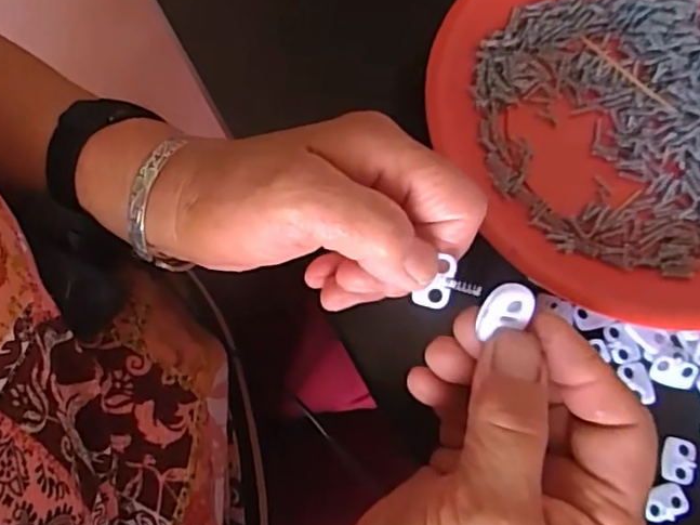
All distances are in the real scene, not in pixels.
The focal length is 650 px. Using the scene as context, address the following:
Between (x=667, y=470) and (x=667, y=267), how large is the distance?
89 millimetres

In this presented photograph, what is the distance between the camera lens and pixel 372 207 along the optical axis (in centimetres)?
20.8

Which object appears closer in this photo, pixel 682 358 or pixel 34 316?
pixel 34 316

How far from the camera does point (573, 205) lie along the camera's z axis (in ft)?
1.104

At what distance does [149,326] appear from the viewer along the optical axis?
0.297 meters

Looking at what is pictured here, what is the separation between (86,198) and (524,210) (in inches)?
7.95

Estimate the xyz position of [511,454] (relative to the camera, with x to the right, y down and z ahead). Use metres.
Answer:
(0.045, 0.056, 0.202)

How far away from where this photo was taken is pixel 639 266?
329 millimetres

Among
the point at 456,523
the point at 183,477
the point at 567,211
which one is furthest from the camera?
the point at 567,211

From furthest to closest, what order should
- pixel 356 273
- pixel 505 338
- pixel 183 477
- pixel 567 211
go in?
pixel 567 211
pixel 183 477
pixel 356 273
pixel 505 338

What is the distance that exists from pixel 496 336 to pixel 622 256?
0.132 m

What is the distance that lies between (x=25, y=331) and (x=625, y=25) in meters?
0.323

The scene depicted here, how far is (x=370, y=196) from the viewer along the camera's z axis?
8.28 inches

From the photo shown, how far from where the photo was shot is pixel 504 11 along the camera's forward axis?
0.343 meters

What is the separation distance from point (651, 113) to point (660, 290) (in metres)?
0.093

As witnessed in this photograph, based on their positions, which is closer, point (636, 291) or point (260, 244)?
point (260, 244)

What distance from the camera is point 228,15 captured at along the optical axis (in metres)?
0.508

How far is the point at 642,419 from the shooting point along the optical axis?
221 mm

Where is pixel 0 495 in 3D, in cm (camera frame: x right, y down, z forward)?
(-10.5, 7.0, 18.0)

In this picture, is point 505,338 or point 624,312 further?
point 624,312

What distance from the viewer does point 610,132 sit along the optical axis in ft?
1.139

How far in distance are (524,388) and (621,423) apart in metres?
0.032

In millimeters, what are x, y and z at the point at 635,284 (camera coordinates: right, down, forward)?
(122, 10, 317)
